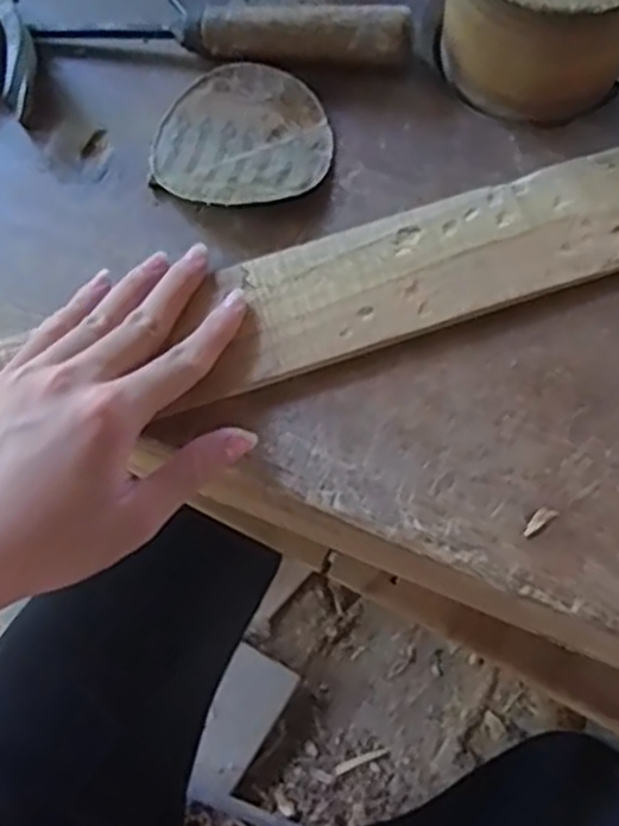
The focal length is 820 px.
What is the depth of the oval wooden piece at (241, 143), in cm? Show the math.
Endpoints: (151, 146), (334, 146)
Real size ≈ 9.5 cm
Apparent size = 334 - 151 = 183 px
Distance from the camera = focal length · real size / apparent size = 820 · 9.5 / 183 = 42.6 cm
